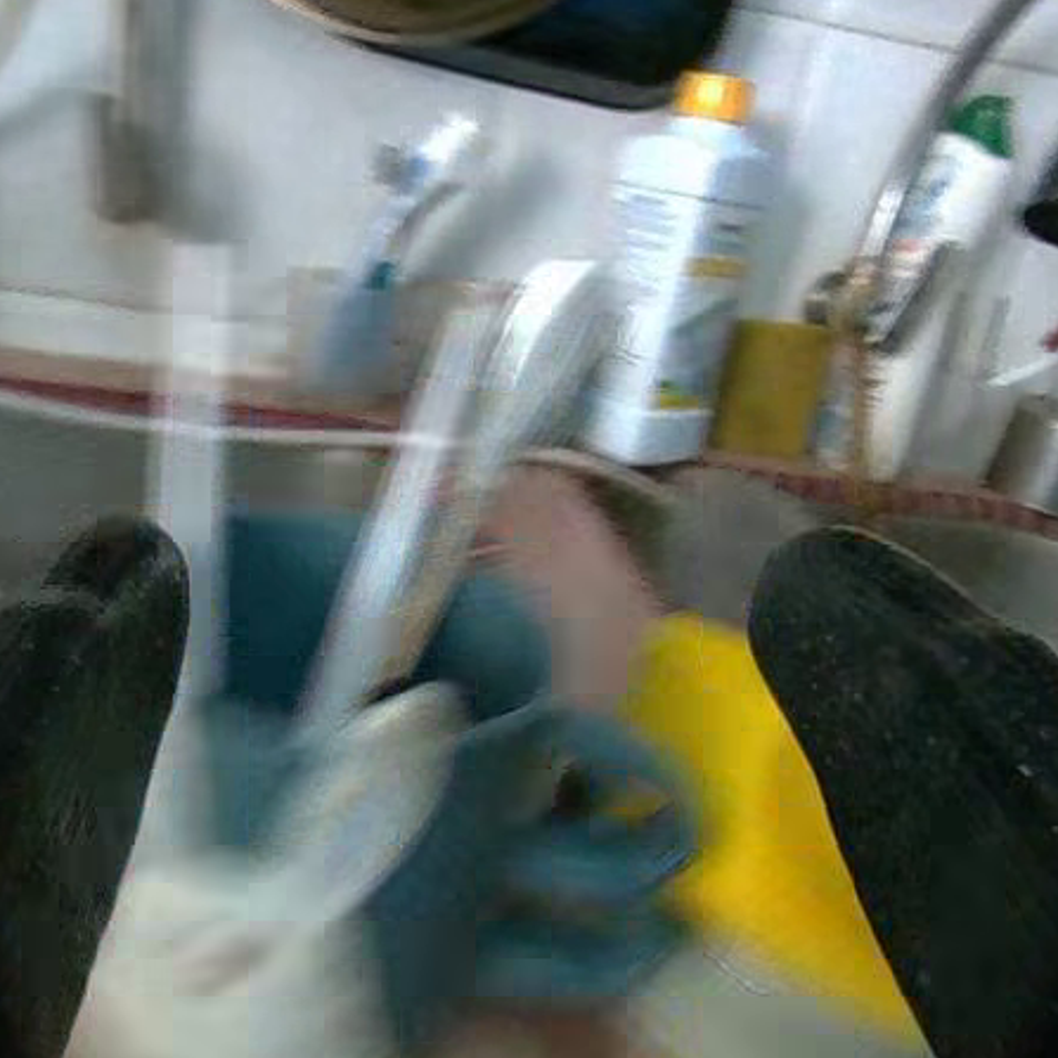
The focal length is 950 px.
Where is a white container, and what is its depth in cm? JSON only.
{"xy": [692, 195], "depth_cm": 53.5}
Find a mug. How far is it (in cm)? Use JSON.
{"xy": [512, 900], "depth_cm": 17.6}
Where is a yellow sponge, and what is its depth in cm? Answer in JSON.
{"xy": [760, 895], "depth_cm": 16.7}
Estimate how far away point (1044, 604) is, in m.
0.648
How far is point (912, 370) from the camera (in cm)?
62.5
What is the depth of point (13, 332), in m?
0.610
